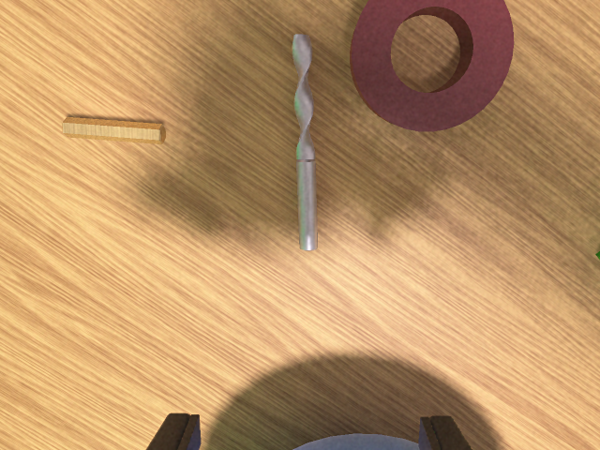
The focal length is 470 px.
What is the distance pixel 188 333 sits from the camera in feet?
0.801

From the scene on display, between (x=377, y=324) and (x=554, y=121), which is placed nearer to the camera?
(x=554, y=121)

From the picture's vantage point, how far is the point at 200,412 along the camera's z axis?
0.257m

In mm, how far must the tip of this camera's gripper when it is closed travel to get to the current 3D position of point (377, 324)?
107

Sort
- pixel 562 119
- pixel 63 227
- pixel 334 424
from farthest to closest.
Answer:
pixel 334 424 > pixel 63 227 > pixel 562 119

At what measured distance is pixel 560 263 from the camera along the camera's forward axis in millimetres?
223

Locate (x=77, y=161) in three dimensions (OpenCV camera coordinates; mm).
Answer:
(-107, -30, 223)

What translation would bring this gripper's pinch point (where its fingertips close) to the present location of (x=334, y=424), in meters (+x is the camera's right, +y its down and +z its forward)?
(0.016, 0.048, 0.117)

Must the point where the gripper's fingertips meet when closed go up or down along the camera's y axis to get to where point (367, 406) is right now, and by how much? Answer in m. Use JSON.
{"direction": "down", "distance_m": 0.037}

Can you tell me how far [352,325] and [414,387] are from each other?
48 millimetres

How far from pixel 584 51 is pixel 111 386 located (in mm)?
282

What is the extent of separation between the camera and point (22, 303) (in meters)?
0.245

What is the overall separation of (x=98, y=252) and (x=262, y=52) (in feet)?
0.416

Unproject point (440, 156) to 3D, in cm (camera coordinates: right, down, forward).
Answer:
(6.4, -3.1, 21.3)

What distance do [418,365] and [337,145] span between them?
0.395 feet

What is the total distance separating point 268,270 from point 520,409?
15.1cm

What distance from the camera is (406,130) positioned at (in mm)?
211

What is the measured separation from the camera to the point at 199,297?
0.782 feet

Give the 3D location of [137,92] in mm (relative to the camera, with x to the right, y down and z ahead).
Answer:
(-74, -61, 213)

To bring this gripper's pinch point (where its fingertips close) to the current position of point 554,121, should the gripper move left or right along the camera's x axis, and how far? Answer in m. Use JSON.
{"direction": "right", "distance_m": 0.109}

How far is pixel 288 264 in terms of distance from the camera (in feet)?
0.757

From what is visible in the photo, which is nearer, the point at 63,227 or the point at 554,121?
the point at 554,121

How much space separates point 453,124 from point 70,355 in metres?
0.226

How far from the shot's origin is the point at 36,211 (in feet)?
0.759

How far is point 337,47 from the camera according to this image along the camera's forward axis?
0.666ft

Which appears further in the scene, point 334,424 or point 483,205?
point 334,424

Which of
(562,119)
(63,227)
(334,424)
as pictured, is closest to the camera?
(562,119)
